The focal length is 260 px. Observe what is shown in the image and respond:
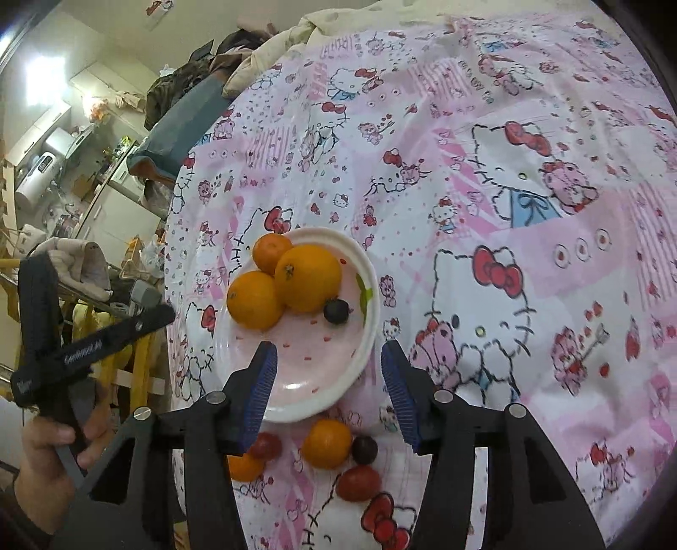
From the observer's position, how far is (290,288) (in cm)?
22.8

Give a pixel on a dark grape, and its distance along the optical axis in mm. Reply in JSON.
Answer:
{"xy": [365, 449], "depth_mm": 164}

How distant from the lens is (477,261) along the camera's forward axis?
0.18 meters

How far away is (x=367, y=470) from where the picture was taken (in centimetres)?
15.2

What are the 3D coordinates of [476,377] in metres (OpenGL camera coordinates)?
(0.101, -0.065, -0.148)

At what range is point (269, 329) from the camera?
27.9 centimetres

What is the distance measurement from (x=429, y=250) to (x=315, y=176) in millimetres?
184

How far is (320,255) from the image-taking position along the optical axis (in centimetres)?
23.1

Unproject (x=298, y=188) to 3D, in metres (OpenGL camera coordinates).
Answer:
(-0.040, 0.126, -0.336)

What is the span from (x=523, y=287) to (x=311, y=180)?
270 mm

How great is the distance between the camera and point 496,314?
0.508 feet

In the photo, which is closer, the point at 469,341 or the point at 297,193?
the point at 469,341

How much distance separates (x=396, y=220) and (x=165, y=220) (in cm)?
279.4

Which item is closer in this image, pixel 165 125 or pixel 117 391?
pixel 165 125

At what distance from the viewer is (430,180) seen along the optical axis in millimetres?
231

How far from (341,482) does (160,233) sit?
262.1 cm

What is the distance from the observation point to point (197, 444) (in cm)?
5.4

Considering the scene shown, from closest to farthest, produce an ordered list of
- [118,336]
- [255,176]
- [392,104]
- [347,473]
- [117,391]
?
[118,336], [347,473], [392,104], [255,176], [117,391]

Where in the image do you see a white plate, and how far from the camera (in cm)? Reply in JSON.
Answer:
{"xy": [292, 394], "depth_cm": 22.6}
